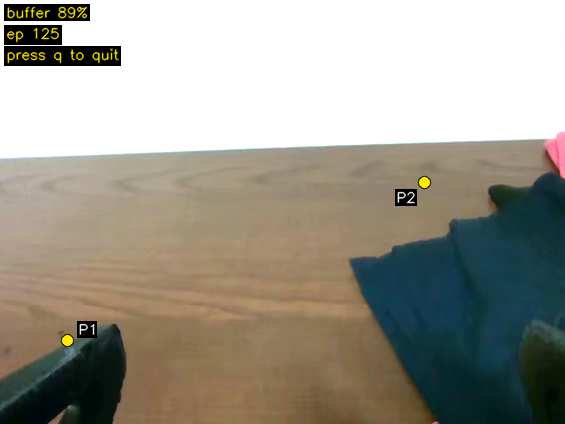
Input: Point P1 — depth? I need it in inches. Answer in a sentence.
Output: The image puts point P1 at a depth of 13.5 in.
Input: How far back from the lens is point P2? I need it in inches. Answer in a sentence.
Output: From the lens, point P2 is about 19.3 in away.
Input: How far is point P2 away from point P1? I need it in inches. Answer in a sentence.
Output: The vector from point P2 to point P1 has a length of 16.1 in.
